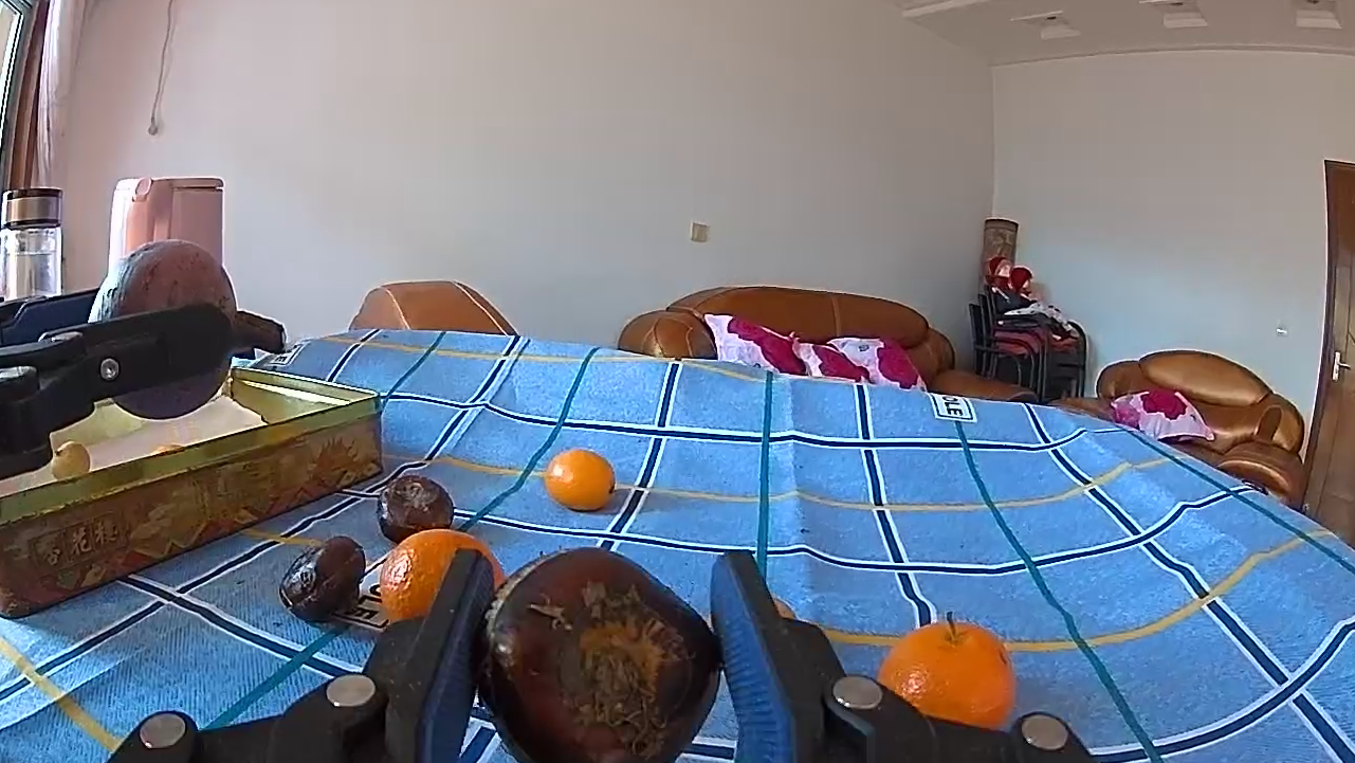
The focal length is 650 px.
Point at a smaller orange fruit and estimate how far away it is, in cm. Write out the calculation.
Location: (581, 479)
Opposite edges: (549, 464), (612, 495)
Apparent size = √((612 - 549)² + (495 - 464)²) = 70 px
True size ≈ 4.1 cm
Distance from the camera = focal length × true size / apparent size = 650 × 4.1 / 70 = 38.1 cm
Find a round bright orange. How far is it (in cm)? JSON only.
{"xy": [951, 670], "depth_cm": 16.6}
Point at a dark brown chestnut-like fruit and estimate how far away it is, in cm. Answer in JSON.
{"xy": [599, 670], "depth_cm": 9.3}
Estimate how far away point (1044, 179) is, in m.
3.459
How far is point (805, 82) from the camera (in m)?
3.143
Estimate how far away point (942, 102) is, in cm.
356.9
